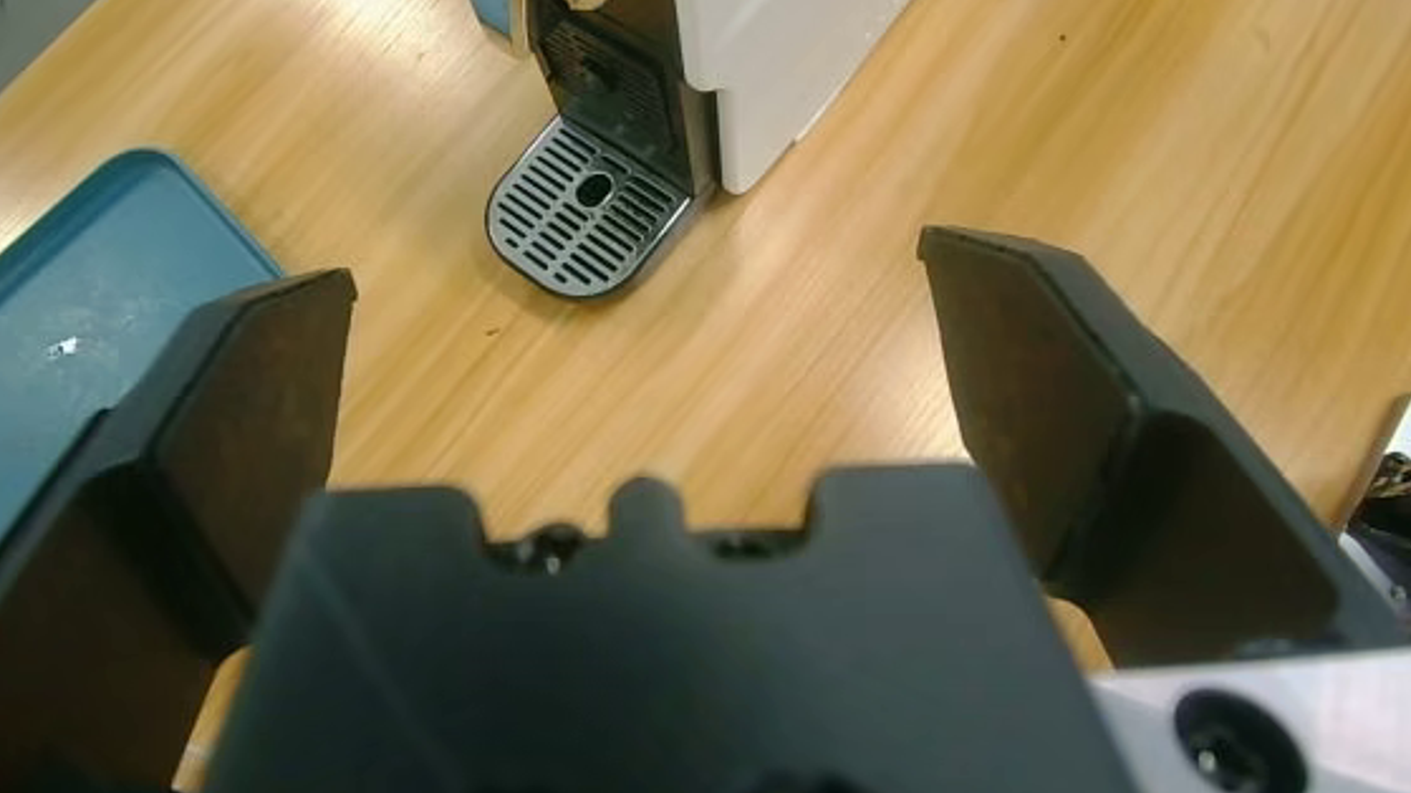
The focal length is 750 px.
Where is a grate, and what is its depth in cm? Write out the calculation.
Pixel: (581, 213)
Edges: (531, 279), (624, 154)
Span in the image = √((624 - 531)² + (279 - 154)²) = 156 px
Physical span ≈ 7.5 cm
Depth = focal length · physical span / span in the image = 750 · 7.5 / 156 = 36.1 cm
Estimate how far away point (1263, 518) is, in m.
0.065
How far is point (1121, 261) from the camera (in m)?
0.334
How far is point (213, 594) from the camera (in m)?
0.082
